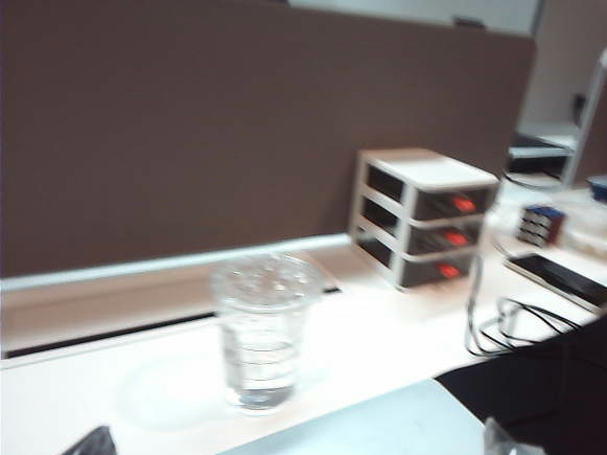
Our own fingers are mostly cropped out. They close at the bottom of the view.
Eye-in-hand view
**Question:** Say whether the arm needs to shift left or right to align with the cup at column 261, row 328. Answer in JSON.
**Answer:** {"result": "left"}

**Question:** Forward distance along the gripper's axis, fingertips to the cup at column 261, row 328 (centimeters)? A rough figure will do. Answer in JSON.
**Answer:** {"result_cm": 23}

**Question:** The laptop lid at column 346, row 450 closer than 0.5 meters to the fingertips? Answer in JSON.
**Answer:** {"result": true}

